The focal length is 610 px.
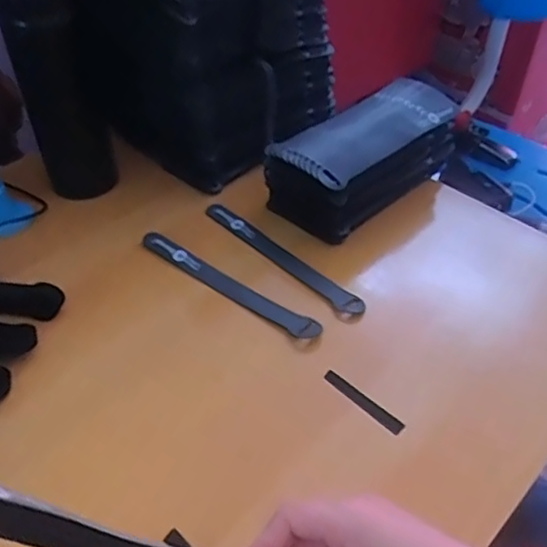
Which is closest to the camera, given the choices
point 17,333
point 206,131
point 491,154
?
point 17,333

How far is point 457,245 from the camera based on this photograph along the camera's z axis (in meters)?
0.601

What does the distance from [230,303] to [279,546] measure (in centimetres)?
24.1

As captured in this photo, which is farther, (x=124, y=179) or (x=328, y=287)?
(x=124, y=179)

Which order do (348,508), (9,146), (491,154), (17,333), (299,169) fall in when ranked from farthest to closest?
(491,154) > (9,146) > (299,169) > (17,333) > (348,508)

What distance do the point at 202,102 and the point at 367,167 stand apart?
17.7 centimetres

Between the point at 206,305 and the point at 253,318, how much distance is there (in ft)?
0.158

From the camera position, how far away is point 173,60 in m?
0.588

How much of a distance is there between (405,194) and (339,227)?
4.77 inches

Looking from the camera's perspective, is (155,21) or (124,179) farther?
(124,179)

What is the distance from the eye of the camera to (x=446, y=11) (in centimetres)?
140.6

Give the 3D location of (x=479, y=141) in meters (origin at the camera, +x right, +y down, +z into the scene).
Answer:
(0.309, -0.198, 0.905)

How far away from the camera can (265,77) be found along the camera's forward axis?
65.5 cm

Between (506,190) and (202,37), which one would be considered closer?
(202,37)

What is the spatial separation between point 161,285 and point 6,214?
200mm

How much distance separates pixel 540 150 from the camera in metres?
0.918

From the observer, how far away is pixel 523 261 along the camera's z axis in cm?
59.8

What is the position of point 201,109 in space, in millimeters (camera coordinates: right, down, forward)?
(-71, -164, 609)

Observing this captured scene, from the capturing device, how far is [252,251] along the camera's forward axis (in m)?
0.577

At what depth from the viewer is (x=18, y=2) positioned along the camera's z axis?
54.7 cm

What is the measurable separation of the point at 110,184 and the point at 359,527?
1.550ft

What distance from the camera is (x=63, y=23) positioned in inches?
22.22

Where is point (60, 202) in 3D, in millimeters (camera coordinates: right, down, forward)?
(-225, -75, 652)
